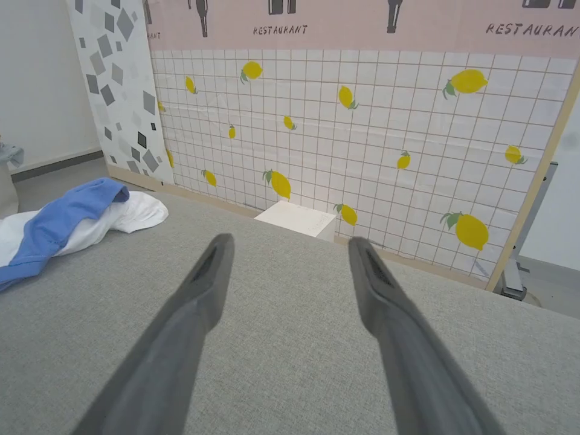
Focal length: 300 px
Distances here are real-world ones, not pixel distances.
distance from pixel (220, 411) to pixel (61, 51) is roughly 214.3 centimetres
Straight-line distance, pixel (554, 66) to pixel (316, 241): 61.0 centimetres.
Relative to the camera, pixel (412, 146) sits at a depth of 78.6 centimetres.
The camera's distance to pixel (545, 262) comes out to 90.4 centimetres.
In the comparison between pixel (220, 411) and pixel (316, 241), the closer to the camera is pixel (220, 411).
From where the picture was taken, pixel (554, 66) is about 59.1 centimetres away.
